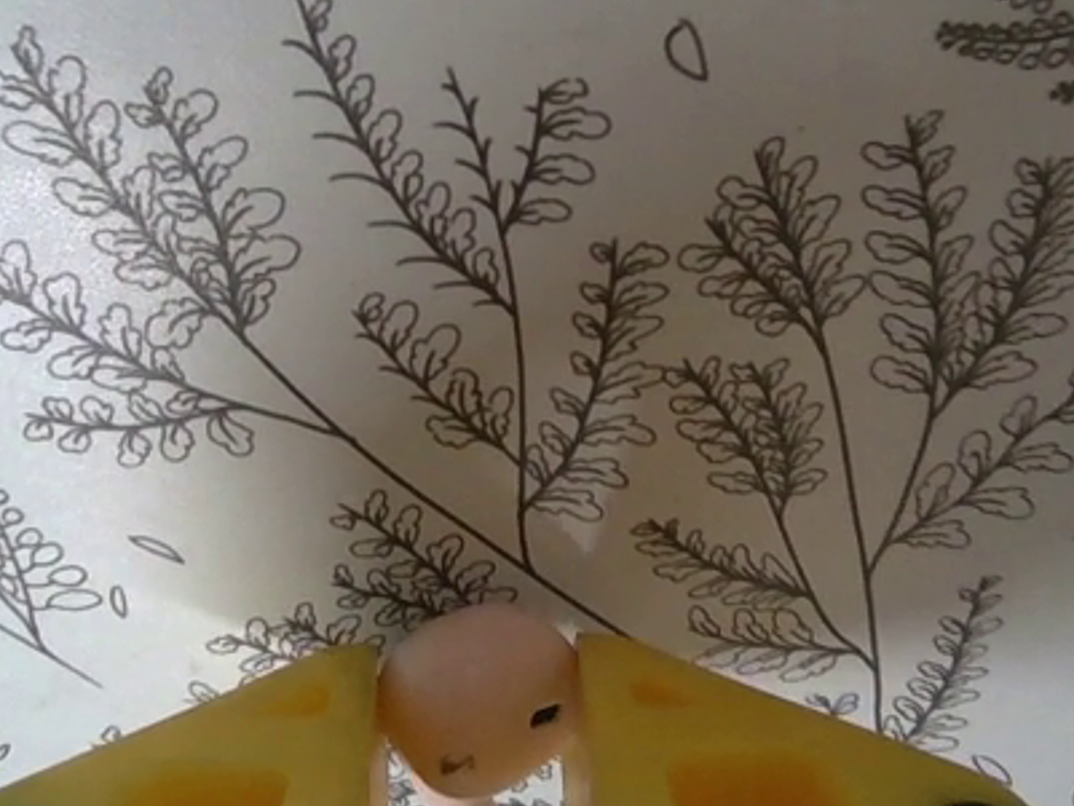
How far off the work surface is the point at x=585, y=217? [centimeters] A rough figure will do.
Its height is 0 cm.
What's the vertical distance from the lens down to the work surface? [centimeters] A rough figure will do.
It's 7 cm up.
